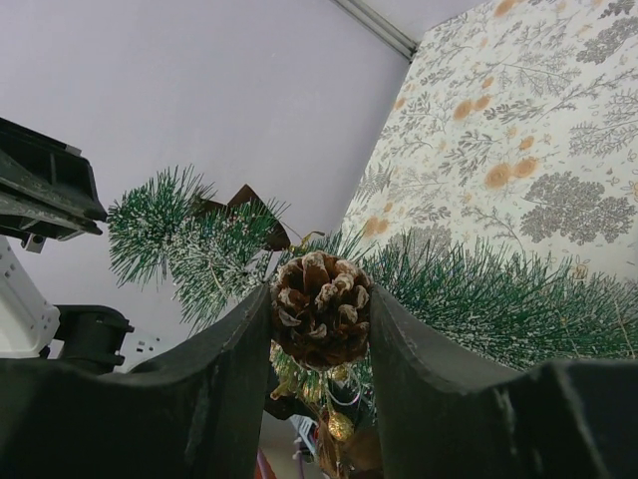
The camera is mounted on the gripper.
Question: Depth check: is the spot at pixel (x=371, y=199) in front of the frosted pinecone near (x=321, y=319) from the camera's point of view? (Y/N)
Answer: N

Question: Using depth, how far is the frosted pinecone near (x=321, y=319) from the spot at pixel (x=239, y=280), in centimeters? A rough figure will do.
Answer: about 9cm

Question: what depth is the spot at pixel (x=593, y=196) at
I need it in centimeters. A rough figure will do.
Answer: about 41cm

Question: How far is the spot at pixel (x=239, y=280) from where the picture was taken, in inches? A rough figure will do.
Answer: about 8in

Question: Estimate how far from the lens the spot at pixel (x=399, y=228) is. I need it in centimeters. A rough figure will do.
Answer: about 69cm

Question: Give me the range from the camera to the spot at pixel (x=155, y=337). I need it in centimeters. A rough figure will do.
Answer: about 54cm

